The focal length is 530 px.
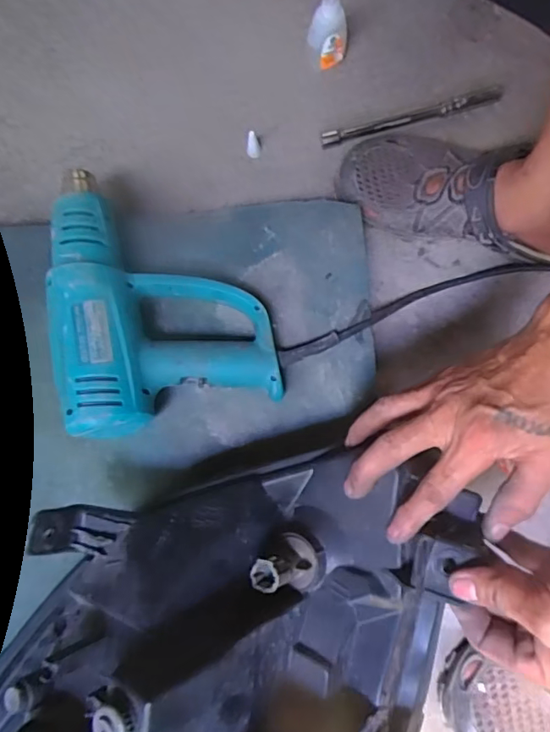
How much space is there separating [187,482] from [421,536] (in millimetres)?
220

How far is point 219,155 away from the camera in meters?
0.574

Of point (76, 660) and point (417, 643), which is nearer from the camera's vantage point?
point (76, 660)

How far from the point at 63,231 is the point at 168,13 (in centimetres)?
34.3

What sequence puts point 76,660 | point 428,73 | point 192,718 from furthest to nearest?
point 428,73 > point 76,660 > point 192,718

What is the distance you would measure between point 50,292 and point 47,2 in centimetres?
40.6

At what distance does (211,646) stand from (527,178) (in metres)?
0.428

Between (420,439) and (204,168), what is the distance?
15.19 inches

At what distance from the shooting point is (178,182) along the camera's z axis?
1.857ft

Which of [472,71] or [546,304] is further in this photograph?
[472,71]

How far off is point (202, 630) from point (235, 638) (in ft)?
0.079

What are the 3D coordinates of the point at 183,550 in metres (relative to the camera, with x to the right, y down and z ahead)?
(-0.062, 0.125, 0.359)

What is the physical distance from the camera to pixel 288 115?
1.888ft

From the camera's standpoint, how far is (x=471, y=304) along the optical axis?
0.539 meters

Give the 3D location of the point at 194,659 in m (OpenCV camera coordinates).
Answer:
(-0.045, 0.164, 0.297)

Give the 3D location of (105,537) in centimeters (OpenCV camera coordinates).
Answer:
(-12.2, 12.3, 38.2)

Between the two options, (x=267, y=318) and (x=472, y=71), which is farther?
(x=472, y=71)

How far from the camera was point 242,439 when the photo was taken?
1.581 feet

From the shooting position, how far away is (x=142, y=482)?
0.470 meters

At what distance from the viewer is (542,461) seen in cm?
31.7

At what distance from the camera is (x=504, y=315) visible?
0.534m

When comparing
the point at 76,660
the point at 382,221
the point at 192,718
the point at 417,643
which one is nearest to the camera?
the point at 192,718

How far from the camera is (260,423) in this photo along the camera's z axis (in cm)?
48.3
